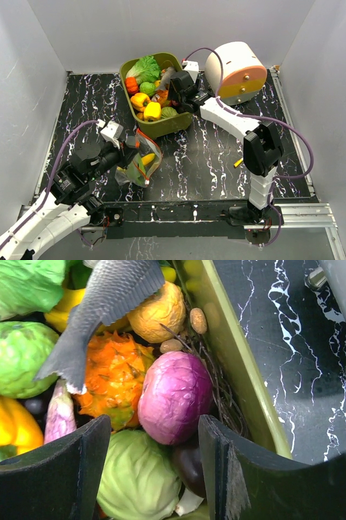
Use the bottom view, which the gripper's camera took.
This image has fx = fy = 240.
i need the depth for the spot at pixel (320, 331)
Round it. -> 12 inches
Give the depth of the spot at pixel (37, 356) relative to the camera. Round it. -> 7 inches
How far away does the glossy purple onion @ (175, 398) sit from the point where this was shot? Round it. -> 6 inches
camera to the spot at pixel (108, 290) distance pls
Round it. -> 8 inches
